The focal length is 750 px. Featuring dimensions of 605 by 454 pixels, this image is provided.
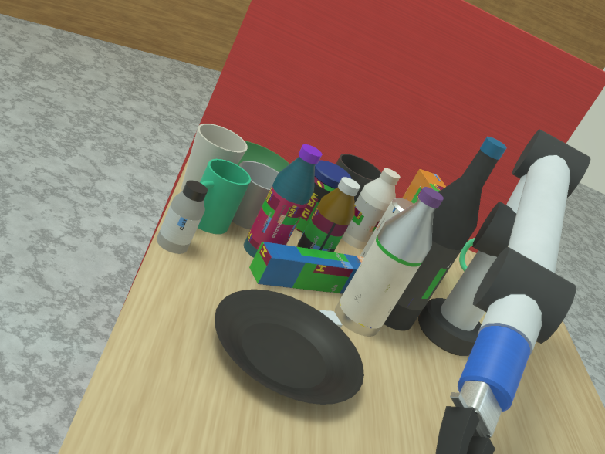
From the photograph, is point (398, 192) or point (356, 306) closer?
point (356, 306)

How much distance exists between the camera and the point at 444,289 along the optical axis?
1.267 m

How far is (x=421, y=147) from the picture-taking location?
5.544ft

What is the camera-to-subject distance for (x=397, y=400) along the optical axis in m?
0.942

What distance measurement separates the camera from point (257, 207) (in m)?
1.115

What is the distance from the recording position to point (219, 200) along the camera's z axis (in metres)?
1.056

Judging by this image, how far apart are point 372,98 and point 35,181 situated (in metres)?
1.438

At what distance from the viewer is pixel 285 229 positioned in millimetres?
1057

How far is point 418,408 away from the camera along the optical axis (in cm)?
94.8

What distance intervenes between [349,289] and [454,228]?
16.4 cm

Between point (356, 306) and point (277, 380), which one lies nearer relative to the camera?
point (277, 380)

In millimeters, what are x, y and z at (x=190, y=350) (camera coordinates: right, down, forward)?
(-126, 139, 848)

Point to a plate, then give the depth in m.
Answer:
[288,347], 0.928 m

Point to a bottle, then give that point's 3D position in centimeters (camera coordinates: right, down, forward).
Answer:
(285,201), at (-2.4, -3.5, 103.4)

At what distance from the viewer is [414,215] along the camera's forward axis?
3.171ft

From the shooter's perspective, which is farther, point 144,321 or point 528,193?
point 528,193

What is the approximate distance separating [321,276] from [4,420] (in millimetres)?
1031

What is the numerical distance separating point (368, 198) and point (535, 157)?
0.280 meters

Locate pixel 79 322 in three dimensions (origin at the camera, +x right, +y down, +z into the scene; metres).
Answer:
(-0.623, 0.267, 2.093)
